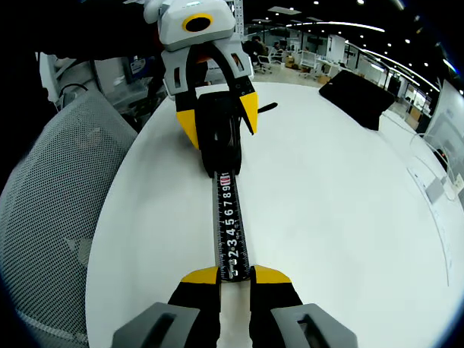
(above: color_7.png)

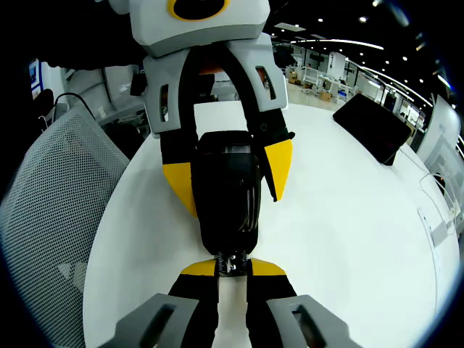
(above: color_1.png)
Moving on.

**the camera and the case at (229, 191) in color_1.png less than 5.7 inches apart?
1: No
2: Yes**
2

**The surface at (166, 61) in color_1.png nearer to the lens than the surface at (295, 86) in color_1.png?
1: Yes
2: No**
1

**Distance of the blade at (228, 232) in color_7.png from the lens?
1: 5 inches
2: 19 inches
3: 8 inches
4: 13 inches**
1

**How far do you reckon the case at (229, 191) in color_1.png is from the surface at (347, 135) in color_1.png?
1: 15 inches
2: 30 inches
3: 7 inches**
1

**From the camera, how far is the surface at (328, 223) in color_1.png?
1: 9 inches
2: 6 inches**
2

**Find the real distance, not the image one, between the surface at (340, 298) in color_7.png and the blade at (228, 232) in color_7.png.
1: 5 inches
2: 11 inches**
1

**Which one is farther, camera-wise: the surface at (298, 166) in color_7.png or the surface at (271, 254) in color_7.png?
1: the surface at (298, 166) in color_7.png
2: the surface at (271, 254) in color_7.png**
1

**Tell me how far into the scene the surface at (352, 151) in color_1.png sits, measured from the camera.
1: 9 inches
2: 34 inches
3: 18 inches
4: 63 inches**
1

